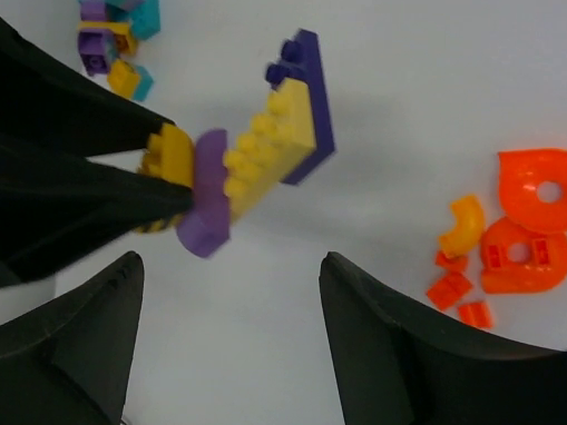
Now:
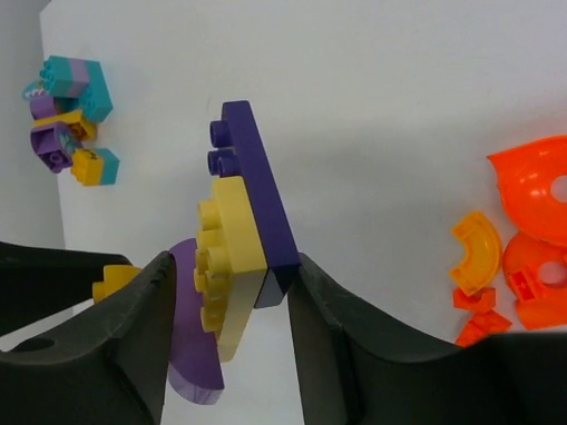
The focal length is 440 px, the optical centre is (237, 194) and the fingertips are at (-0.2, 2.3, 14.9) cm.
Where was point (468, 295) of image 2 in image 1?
[448, 257]
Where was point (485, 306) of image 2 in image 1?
[458, 268]
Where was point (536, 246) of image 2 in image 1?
[513, 229]
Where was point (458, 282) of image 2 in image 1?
[442, 246]
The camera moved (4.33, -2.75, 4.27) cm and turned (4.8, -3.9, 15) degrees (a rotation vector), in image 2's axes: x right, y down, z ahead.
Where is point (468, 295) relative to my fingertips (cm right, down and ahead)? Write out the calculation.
In image 1: (448, 257)
Lens distortion: small
With the camera's turn undone = (448, 257) rotated by (-4.8, 3.9, -15) degrees = (503, 234)
Shift in y = 234 - 295 = -61 px
Pixels from centre = 234 - 194 = 40 px
Depth = (focal length * move down - pixels from centre * move ahead) / shift = (440 * (-2.75) - 40 * 4.27) / (-61) = (-1210 - 170.8) / (-61) = -1380.8 / (-61) = 22.6 cm
Right of the camera ≈ 12.0 cm
Down from the camera ≈ 5.3 cm
Offset = (right, down, depth) - fingertips = (12.0, 5.3, 22.6) - (-0.2, 2.3, 14.9) = (12.2, 3.0, 7.7) cm
Between the fingers? no
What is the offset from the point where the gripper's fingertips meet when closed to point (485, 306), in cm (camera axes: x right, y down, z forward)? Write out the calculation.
In image 1: (458, 268)
Lens distortion: small
With the camera's turn undone = (458, 268) rotated by (-4.8, 3.9, -15) degrees = (517, 242)
Shift in y = 242 - 306 = -64 px
Pixels from centre = 242 - 194 = 48 px
Depth = (focal length * move down - pixels from centre * move ahead) / shift = (440 * (-2.75) - 48 * 4.27) / (-64) = (-1210 - 204.96) / (-64) = -1414.96 / (-64) = 22.1 cm
Right of the camera ≈ 12.6 cm
Down from the camera ≈ 5.7 cm
Offset = (right, down, depth) - fingertips = (12.6, 5.7, 22.1) - (-0.2, 2.3, 14.9) = (12.8, 3.4, 7.2) cm
Between the fingers? no
